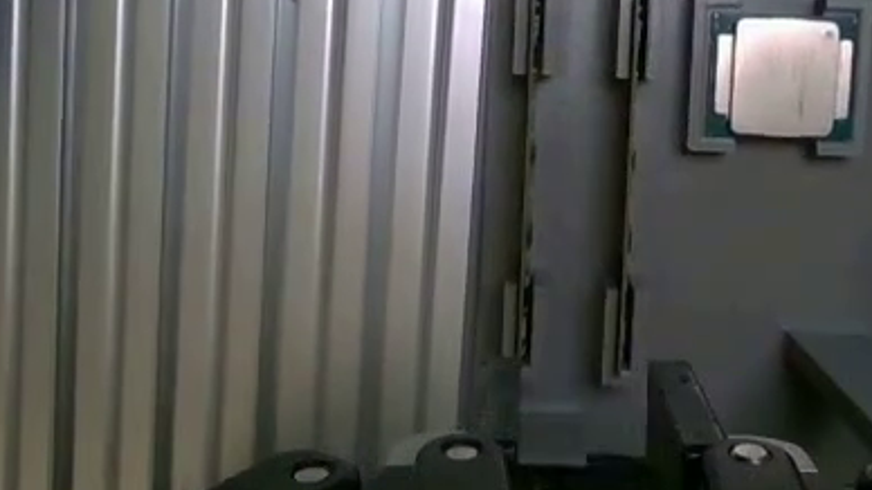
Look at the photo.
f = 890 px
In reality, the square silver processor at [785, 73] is 0.047 m wide.
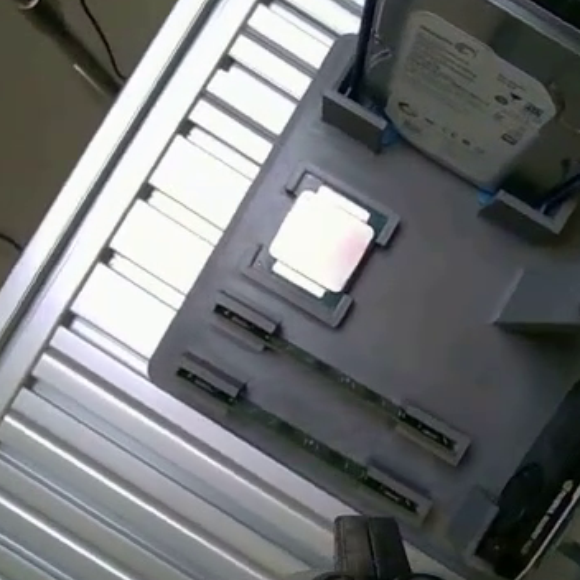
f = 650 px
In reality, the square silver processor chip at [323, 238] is 0.043 m wide.
